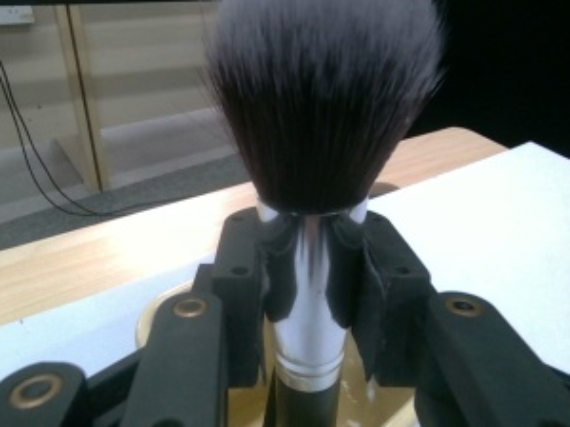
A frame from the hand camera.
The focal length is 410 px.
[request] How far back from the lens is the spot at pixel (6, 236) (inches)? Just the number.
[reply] 48
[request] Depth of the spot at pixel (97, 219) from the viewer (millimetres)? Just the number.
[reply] 1357
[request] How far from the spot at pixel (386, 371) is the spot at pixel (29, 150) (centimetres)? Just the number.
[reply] 146
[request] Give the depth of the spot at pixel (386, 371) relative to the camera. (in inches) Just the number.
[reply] 3
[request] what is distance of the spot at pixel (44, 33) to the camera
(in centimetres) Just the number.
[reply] 107
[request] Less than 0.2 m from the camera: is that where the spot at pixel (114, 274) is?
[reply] no
